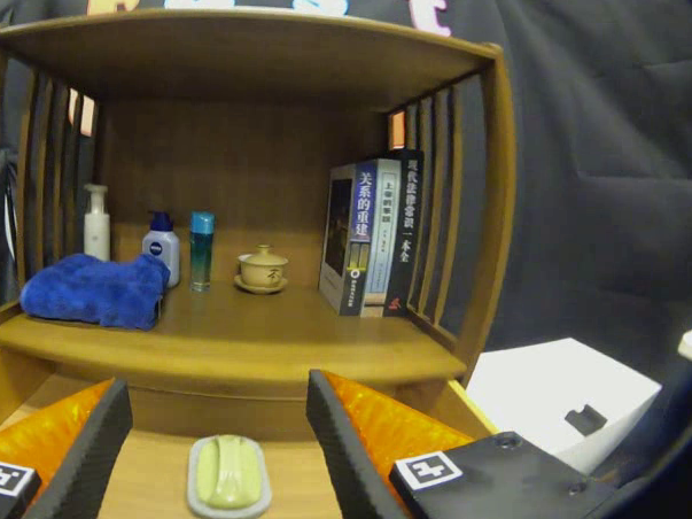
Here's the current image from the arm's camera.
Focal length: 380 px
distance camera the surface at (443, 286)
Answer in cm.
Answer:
48.0 cm.
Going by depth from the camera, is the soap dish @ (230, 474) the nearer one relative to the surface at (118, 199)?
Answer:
Yes.
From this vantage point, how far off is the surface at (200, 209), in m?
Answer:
0.619 m.
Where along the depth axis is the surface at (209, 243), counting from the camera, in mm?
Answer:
571 mm.
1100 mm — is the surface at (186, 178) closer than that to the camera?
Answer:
Yes.
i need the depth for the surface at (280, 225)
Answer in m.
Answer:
0.665 m.
